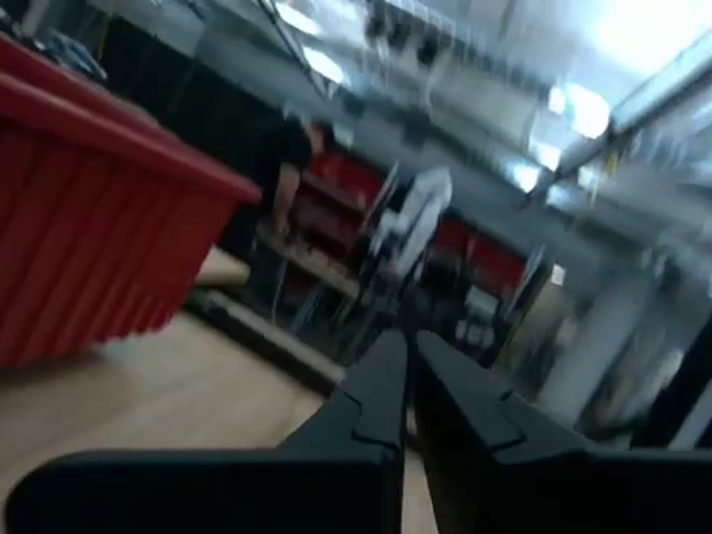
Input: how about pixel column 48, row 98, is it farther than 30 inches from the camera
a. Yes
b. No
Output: b. No
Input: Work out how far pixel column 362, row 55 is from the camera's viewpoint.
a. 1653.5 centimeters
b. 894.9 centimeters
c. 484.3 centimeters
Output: c. 484.3 centimeters
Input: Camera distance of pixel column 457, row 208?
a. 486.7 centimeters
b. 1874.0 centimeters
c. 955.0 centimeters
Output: a. 486.7 centimeters
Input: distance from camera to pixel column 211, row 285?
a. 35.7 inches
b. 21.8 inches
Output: a. 35.7 inches
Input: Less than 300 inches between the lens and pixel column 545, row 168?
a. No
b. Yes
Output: b. Yes
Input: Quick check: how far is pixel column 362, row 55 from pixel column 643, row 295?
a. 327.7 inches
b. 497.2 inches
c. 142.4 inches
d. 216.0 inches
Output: c. 142.4 inches
